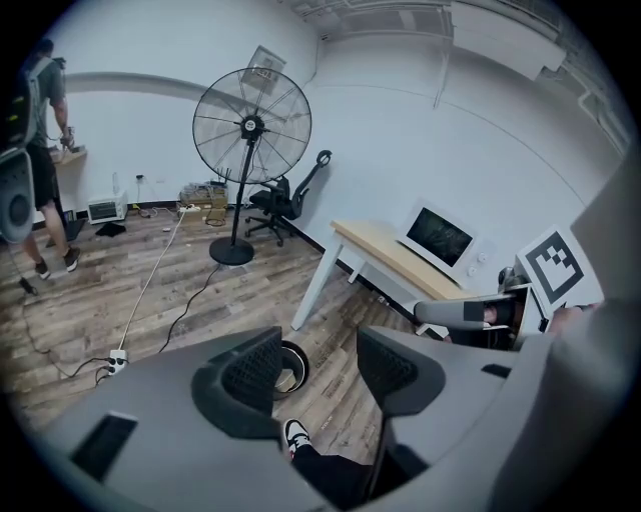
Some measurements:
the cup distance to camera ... can't see any cup
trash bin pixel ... (293, 361)
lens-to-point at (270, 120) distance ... 85.7cm
